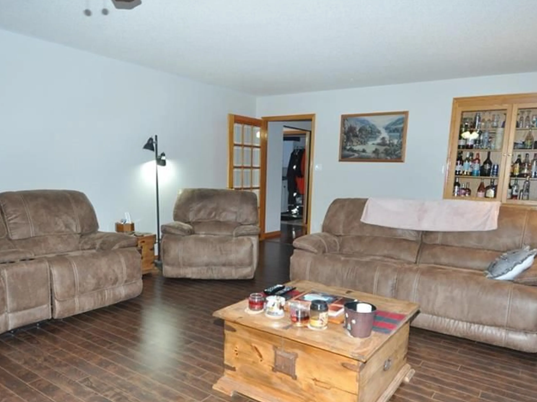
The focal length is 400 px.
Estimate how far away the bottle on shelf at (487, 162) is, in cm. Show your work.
Opposite edges: (489, 151), (484, 176)
Real size ≈ 33.6 cm
Size in the image = √((489 - 484)² + (176 - 151)²) = 25 px
Distance = focal length · real size / size in the image = 400 · 33.6 / 25 = 537.6 cm
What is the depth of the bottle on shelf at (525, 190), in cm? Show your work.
Opposite edges: (527, 177), (523, 200)
Real size ≈ 29.1 cm
Size in the image = √((527 - 523)² + (200 - 177)²) = 23 px
Distance = focal length · real size / size in the image = 400 · 29.1 / 23 = 506.1 cm
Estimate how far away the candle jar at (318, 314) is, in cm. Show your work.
Opposite edges: (319, 299), (318, 329)
Real size ≈ 15.4 cm
Size in the image = √((319 - 318)² + (329 - 299)²) = 30 px
Distance = focal length · real size / size in the image = 400 · 15.4 / 30 = 205.3 cm
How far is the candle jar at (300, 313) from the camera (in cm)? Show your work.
Opposite edges: (299, 300), (299, 326)
Real size ≈ 13.9 cm
Size in the image = 326 - 300 = 26 px
Distance = focal length · real size / size in the image = 400 · 13.9 / 26 = 213.8 cm
